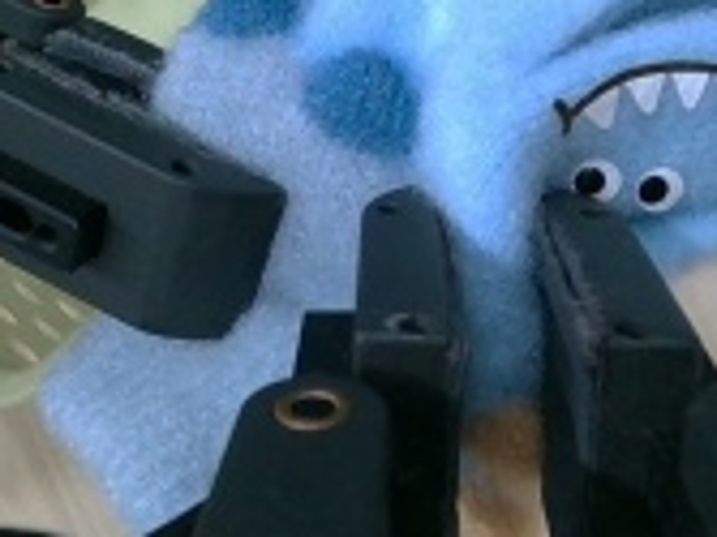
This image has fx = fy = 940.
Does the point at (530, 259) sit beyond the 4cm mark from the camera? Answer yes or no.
Yes.
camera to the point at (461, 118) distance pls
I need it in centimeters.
9.7
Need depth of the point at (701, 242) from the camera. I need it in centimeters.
10.0
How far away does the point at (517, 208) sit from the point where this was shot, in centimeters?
9.4
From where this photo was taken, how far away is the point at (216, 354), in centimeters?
10.3
